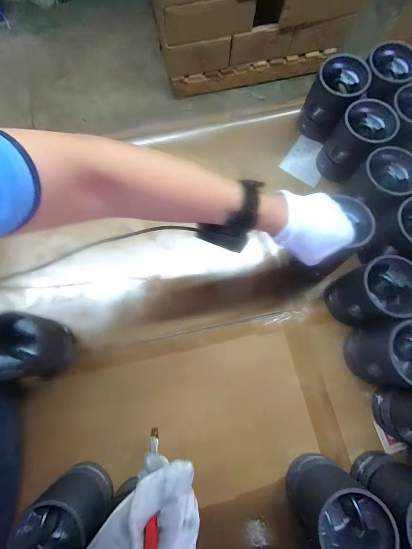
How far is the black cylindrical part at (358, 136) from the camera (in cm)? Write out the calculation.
Endpoints: (321, 176), (390, 106)
Real span ~ 18.7 cm
Span in pixels = sqrt((390 - 321)**2 + (176 - 106)**2) = 98 px
Focal length ~ 260 px
Depth = focal length * real span / span in pixels = 260 * 18.7 / 98 = 49.6 cm
